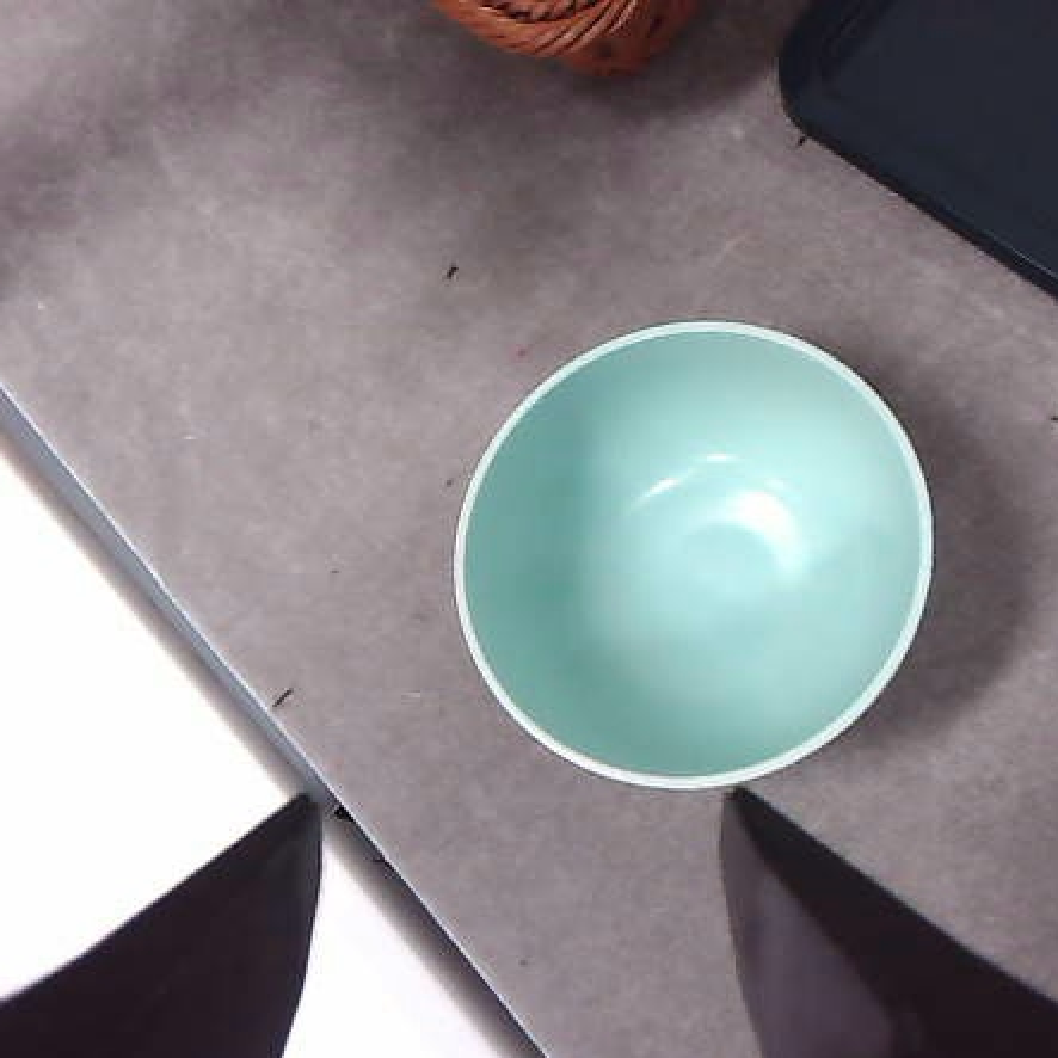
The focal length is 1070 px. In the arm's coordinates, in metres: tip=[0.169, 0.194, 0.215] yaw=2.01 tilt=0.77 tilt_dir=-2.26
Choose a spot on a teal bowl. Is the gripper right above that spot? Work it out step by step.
Teal bowl: at (696, 538)
Where the gripper would land: (780, 880)
Error right in the image ≈ -0.017 m
Error up in the image ≈ 0.098 m
Image right, in the arm's axes = (cos(yaw), sin(yaw)) = (cos(2.01), sin(2.01)) = (-0.425, 0.905)
Image up, in the arm's axes = (-sin(yaw), cos(yaw)) = (-0.905, -0.425)
Move = error right × image right + error up × image up = -0.017 × (-0.425, 0.905) + 0.098 × (-0.905, -0.425) = (-0.081, -0.057) m
Goal = tip + move = (0.169, 0.194) + (-0.081, -0.057) = (0.088, 0.137) m
Distance to move = √((-0.081)² + (-0.057)²) = 0.099 m
Lined up (within 0.02 m)? 0.099 ≥ 0.02, so no
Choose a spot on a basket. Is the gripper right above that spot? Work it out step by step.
Basket: at (605, 37)
Where the gripper would land: (780, 880)
Error right in the image ≈ -0.026 m
Error up in the image ≈ 0.234 m
Image right, in the arm's axes = (cos(yaw), sin(yaw)) = (cos(2.01), sin(2.01)) = (-0.425, 0.905)
Image up, in the arm's axes = (-sin(yaw), cos(yaw)) = (-0.905, -0.425)
Move = error right × image right + error up × image up = -0.026 × (-0.425, 0.905) + 0.234 × (-0.905, -0.425) = (-0.201, -0.123) m
Goal = tip + move = (0.169, 0.194) + (-0.201, -0.123) = (-0.032, 0.071) m
Distance to move = √((-0.201)² + (-0.123)²) = 0.236 m
Lined up (within 0.02 m)? 0.236 ≥ 0.02, so no
